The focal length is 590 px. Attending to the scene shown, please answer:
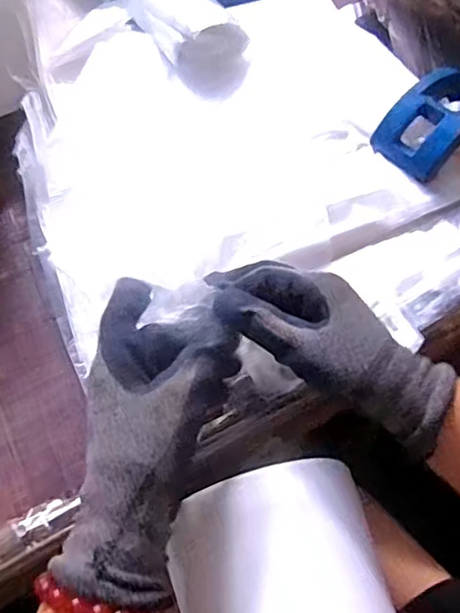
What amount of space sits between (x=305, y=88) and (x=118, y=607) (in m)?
0.458

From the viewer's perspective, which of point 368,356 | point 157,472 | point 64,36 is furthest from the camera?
point 64,36

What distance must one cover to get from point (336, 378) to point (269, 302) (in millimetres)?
59

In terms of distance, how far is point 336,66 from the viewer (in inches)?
22.59

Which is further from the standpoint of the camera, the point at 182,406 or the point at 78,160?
the point at 78,160

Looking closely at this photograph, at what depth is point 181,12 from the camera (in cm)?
54.2

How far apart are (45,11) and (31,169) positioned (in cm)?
18.7

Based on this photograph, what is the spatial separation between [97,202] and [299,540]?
0.303m

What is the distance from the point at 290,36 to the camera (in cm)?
60.7

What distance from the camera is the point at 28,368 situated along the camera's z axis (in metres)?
0.454

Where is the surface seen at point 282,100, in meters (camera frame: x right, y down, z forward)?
(0.050, -0.194, 0.549)

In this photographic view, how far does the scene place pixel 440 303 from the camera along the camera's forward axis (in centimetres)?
45.5

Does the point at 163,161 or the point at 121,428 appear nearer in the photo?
the point at 121,428

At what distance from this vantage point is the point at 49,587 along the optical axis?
28.9cm

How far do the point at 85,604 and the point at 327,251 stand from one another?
0.945 feet

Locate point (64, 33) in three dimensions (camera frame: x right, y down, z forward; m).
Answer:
(-0.167, -0.277, 0.575)

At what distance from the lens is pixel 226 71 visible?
54.4 centimetres

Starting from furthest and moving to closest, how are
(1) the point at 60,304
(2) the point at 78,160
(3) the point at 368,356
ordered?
(2) the point at 78,160
(1) the point at 60,304
(3) the point at 368,356

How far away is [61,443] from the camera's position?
421 millimetres

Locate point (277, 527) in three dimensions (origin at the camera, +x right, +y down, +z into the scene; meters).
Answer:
(0.026, 0.123, 0.348)

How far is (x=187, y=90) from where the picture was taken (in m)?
0.549

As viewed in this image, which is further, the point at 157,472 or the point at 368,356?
the point at 368,356

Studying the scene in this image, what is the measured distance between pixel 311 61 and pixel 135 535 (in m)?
0.467
